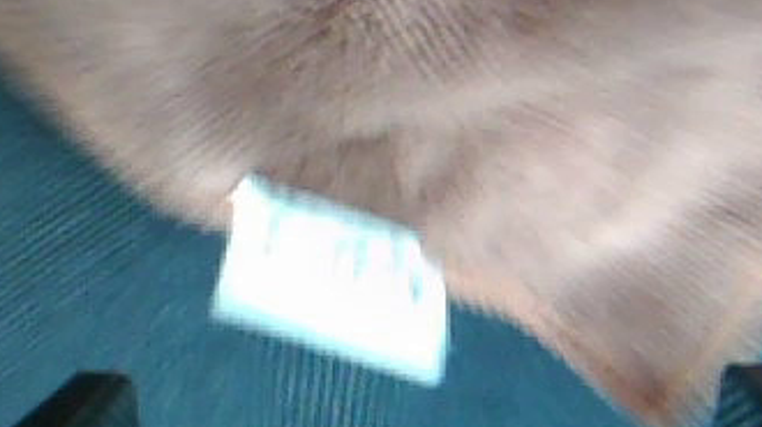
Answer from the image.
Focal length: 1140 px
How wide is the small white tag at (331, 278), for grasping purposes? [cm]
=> 3.7 centimetres
